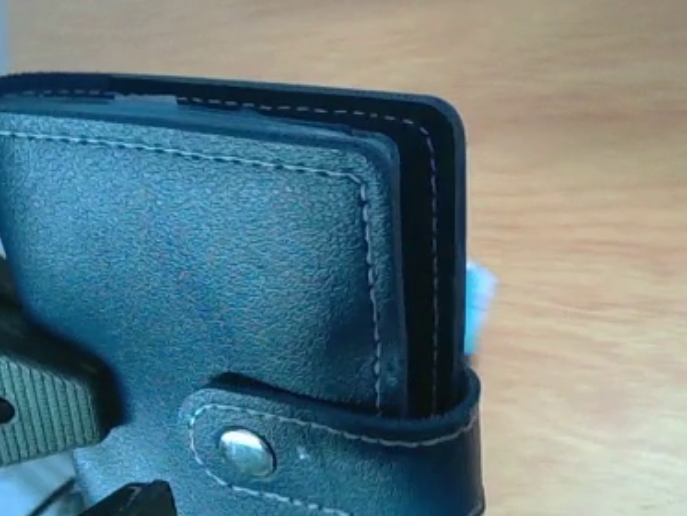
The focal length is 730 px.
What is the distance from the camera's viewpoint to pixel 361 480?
0.339 ft

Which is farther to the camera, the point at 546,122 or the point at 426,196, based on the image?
the point at 546,122

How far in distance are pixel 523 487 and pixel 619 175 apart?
0.13 metres

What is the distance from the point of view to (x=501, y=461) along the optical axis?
0.29m

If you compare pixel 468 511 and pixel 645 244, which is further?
pixel 645 244

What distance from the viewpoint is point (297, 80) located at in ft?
1.21

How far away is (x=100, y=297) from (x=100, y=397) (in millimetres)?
20

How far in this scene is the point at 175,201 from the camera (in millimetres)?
101

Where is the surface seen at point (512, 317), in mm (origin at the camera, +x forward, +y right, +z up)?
(277, 66, -23)

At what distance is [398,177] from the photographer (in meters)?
0.09

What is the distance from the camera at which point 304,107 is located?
9.7 centimetres

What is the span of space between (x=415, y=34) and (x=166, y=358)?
224 millimetres

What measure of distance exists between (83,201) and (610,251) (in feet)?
0.61

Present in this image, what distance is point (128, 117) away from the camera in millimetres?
101

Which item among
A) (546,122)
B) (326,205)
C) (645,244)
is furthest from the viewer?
(546,122)

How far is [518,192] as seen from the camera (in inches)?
10.64

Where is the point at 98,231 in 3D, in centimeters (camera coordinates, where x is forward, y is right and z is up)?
(11.1, -3.5, 0.4)

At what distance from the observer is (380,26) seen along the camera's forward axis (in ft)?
1.05

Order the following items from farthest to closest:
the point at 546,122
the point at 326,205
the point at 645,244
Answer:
1. the point at 546,122
2. the point at 645,244
3. the point at 326,205

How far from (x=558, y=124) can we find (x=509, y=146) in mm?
24

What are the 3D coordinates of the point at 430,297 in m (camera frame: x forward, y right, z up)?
(0.096, 0.012, -0.005)

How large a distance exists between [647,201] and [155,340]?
0.17 meters

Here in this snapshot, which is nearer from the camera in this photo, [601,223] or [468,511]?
[468,511]
